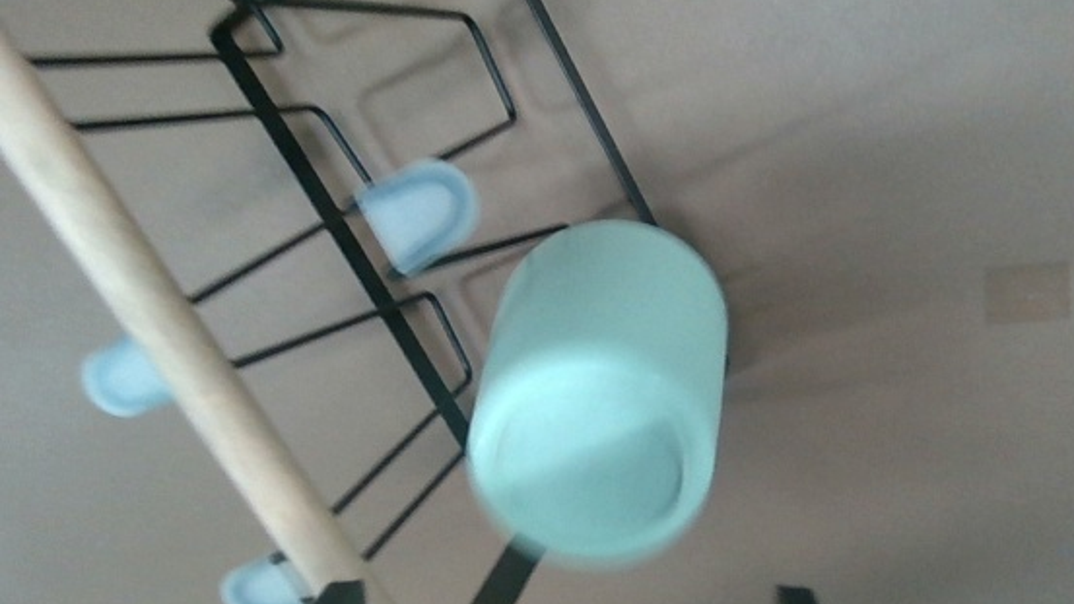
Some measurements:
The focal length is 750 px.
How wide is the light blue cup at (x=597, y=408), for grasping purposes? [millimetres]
Close to 58 mm.
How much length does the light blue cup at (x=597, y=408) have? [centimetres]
It's about 9.7 cm long.
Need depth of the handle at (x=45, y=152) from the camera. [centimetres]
The camera is 15.6 cm from the handle at (x=45, y=152).
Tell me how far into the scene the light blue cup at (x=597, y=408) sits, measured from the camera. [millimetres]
169 mm or so.
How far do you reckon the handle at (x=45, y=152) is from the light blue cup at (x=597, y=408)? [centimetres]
roughly 12.8 cm
